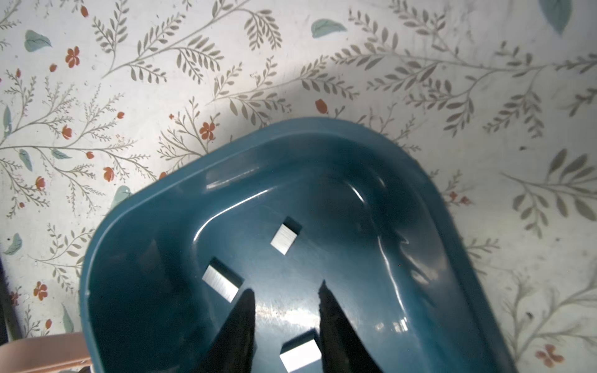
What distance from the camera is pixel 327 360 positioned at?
0.079 meters

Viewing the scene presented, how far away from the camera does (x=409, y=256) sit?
123 millimetres

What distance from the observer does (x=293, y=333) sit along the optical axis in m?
0.144

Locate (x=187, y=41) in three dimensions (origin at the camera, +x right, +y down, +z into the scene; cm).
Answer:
(-7.5, -9.9, 15.9)

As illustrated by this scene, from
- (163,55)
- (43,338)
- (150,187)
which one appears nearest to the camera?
(150,187)

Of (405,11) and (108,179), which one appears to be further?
(108,179)

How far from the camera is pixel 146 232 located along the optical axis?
118 mm

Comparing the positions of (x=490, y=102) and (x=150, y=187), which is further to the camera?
(x=490, y=102)

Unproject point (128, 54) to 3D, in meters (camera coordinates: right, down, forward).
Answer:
(-0.128, -0.096, 0.169)

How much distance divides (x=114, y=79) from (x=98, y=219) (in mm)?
111

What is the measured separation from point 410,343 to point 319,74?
17.0 centimetres

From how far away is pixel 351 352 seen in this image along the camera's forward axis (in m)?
0.060

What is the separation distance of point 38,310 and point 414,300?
320mm

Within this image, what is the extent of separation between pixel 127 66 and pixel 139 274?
15.4 centimetres

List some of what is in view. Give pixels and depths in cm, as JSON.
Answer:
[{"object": "staples", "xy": [300, 355], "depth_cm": 13.9}]

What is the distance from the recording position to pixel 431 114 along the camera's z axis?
128 millimetres

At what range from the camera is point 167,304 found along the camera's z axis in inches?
5.07

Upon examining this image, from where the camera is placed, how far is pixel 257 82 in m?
0.149
